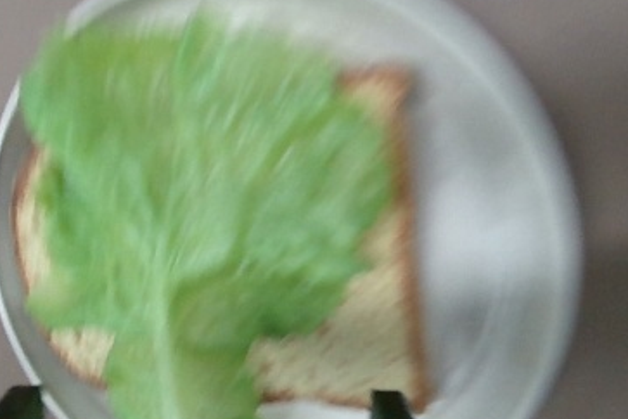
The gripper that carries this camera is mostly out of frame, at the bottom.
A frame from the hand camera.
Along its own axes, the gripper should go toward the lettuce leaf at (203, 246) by 0.4 cm left and 3.5 cm up.
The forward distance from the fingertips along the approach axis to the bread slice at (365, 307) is 5.4 cm.
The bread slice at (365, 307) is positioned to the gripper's right.
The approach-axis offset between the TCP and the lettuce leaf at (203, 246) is 3.2 cm.
